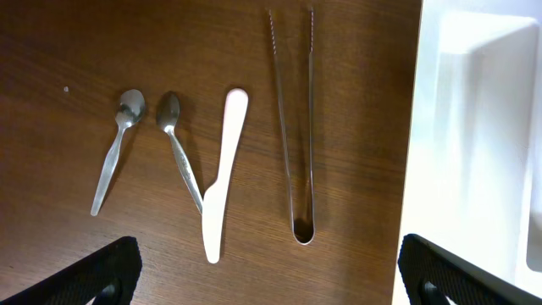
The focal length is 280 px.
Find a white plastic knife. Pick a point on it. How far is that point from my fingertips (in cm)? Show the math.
Where the fingertips would meet: pixel (269, 250), depth ≈ 9.5 cm
White plastic knife: pixel (215, 195), depth ≈ 27.7 cm
Ahead = object depth − fingertip depth = 27.7 − 9.5 = 18.2 cm
Right of the fingertips ≈ -5.6 cm
Down from the fingertips ≈ 0.8 cm
Total distance = √(ahead² + right² + down²) = √(18.2² + (-5.6)² + 0.8²) = 19.1 cm
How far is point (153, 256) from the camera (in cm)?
28.1
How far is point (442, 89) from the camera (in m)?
0.261
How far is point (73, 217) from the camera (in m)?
0.288
